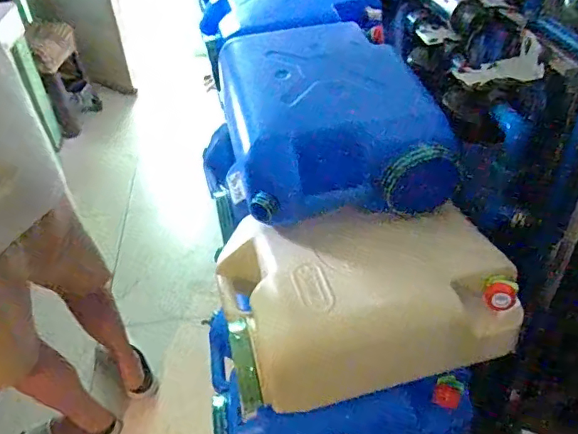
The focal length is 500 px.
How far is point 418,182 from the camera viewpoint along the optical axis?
768mm

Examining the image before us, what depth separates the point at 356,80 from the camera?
2.734ft

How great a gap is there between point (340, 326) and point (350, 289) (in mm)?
54

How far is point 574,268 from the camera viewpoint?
0.697 m

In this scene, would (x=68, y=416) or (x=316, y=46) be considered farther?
(x=68, y=416)

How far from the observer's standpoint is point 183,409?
1.387 metres

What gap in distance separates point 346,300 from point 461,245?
0.194 m

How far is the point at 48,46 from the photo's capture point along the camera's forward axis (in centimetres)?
250.4

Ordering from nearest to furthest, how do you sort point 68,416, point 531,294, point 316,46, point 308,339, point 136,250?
point 308,339 → point 531,294 → point 316,46 → point 68,416 → point 136,250

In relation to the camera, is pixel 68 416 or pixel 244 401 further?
pixel 68 416

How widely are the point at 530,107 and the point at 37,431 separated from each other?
133.0 cm

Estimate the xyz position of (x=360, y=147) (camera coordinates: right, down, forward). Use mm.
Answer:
(113, -111, 793)

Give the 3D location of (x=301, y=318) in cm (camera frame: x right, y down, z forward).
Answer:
(1.7, 13.6, 67.4)

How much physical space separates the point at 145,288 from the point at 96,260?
0.607 metres

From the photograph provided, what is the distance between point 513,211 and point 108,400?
1.202 meters

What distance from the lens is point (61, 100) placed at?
2.612m

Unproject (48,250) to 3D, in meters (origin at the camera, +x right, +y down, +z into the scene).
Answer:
(-0.480, 0.067, 1.001)

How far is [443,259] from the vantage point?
72.9cm

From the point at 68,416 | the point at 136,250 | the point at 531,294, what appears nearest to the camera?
the point at 531,294

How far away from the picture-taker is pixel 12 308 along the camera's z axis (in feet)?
3.267

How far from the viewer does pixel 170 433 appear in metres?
1.358

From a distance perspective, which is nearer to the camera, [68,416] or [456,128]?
[456,128]

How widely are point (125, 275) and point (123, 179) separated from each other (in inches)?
44.34
